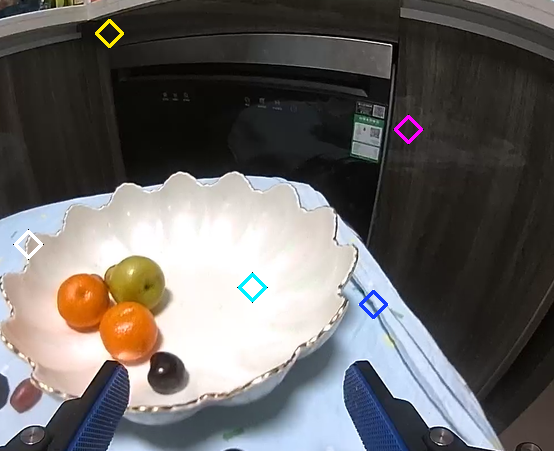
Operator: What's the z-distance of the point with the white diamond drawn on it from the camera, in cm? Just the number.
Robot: 25.5
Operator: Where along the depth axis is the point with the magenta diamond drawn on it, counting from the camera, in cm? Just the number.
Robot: 43.2
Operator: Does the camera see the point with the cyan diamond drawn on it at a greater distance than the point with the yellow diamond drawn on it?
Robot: No
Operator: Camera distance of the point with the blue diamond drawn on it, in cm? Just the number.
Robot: 29.1
